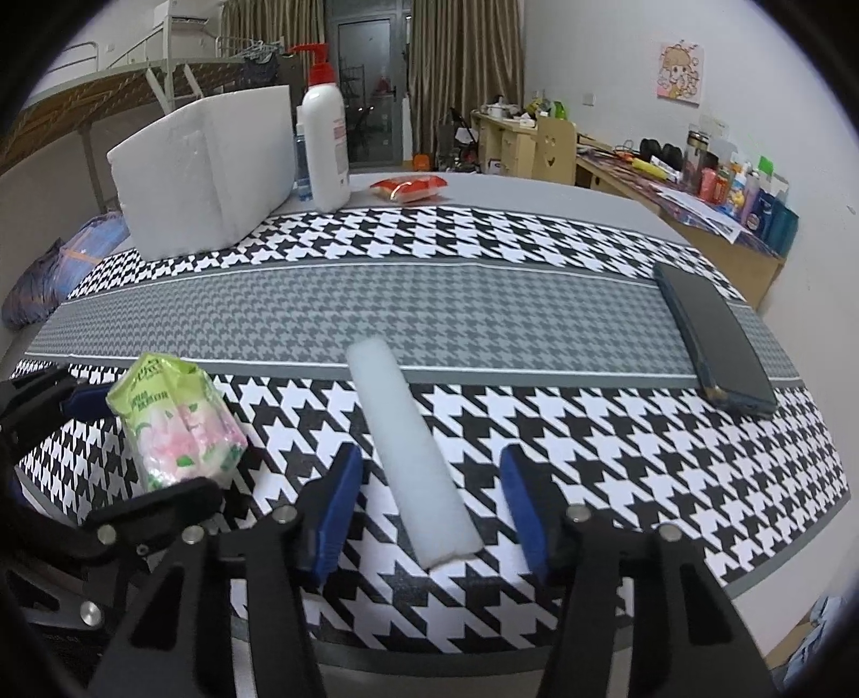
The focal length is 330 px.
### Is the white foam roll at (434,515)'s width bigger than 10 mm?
Yes

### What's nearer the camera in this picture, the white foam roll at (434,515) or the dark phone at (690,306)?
The white foam roll

